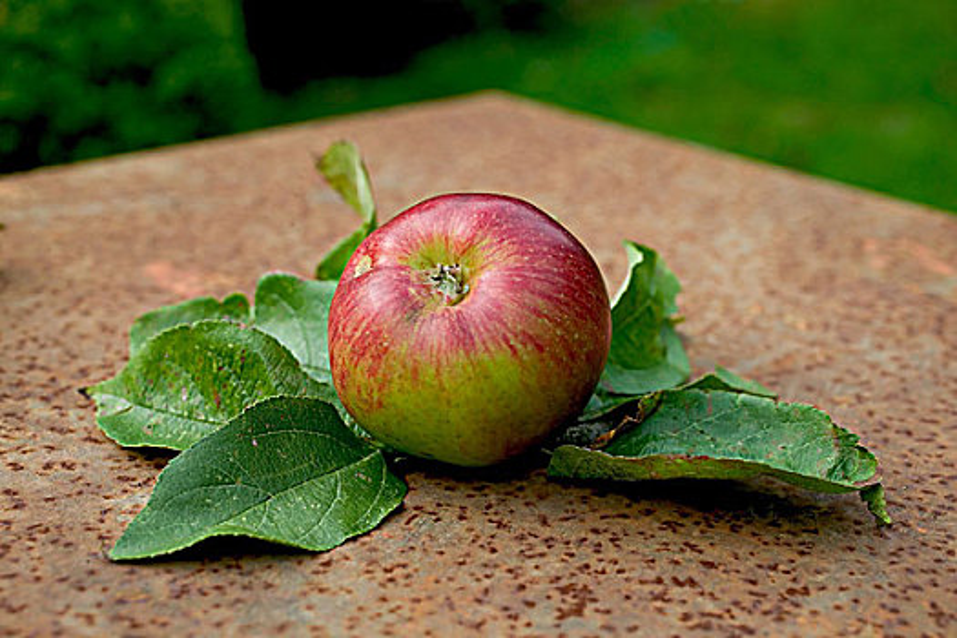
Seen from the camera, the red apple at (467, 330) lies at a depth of 42.7 cm.
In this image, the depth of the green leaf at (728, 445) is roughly 44.3 cm.
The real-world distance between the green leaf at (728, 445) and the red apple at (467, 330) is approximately 7.5 cm.
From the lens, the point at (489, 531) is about 43.5 cm away.
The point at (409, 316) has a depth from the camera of 43.3 cm.
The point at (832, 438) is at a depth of 43.3 cm.
